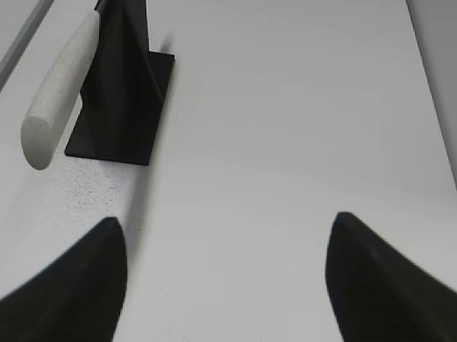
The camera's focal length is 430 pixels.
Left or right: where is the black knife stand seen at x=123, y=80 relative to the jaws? left
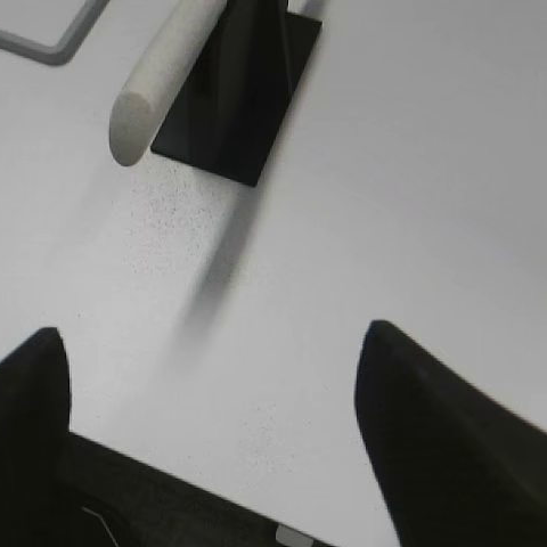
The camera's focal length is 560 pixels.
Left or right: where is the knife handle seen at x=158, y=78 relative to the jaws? left
